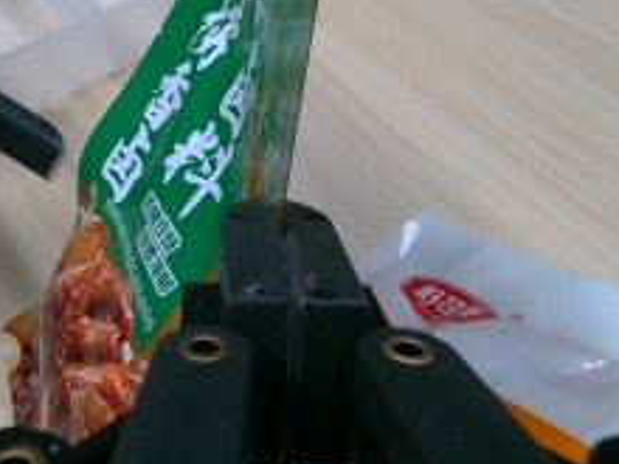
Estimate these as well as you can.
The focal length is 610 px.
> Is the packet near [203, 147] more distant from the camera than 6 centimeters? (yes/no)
yes
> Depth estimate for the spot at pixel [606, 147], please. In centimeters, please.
~34.4 centimeters
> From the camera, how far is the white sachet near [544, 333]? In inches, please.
~9.3 inches
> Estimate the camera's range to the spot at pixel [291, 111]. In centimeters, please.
~10.0 centimeters
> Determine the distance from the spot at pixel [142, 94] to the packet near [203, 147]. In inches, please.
~1.2 inches
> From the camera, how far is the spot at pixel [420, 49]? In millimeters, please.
~379 millimeters
